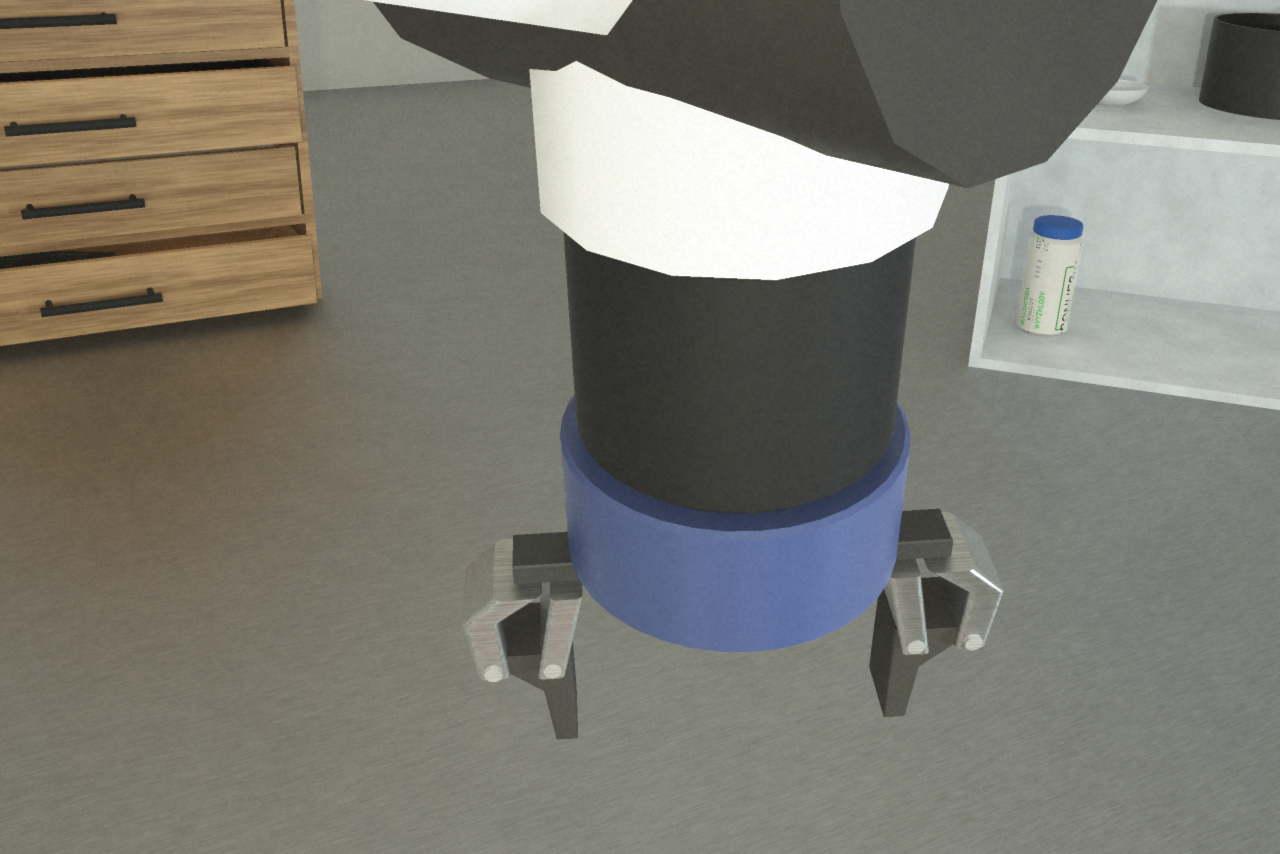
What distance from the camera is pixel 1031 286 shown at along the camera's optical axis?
5.071 feet

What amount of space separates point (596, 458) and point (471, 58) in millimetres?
88

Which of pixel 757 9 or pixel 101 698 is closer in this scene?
pixel 757 9

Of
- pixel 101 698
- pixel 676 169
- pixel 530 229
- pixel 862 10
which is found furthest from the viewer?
pixel 530 229

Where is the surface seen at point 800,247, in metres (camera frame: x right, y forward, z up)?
(0.028, 0.221, 0.032)

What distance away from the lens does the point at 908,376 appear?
1475 mm

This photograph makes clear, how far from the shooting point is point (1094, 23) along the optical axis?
0.678 feet

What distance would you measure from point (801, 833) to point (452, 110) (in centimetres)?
223.6

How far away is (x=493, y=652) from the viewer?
316mm

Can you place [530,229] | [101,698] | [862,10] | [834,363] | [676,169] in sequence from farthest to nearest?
[530,229] > [101,698] > [834,363] > [676,169] > [862,10]

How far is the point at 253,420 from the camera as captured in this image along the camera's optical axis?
4.371ft

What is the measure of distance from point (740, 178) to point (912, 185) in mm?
35

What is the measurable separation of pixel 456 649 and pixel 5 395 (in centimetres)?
71.5

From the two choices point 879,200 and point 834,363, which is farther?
point 834,363

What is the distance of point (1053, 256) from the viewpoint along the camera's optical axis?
1516 millimetres

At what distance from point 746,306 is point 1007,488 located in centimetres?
105.7

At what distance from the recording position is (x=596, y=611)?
1.02m

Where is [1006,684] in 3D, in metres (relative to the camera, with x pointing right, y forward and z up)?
(0.277, 0.948, -0.195)

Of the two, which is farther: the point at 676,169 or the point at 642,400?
the point at 642,400

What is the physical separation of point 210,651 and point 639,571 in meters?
0.78

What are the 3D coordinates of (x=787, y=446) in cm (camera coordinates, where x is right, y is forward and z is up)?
(3.0, 25.3, -0.4)

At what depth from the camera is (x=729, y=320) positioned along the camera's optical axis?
0.769ft

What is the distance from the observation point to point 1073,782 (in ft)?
2.79
